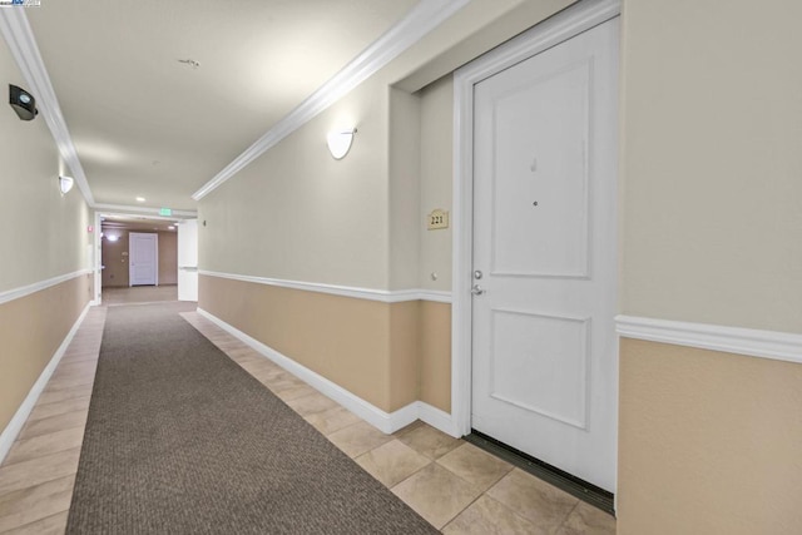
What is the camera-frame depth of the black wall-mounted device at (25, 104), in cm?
206.8
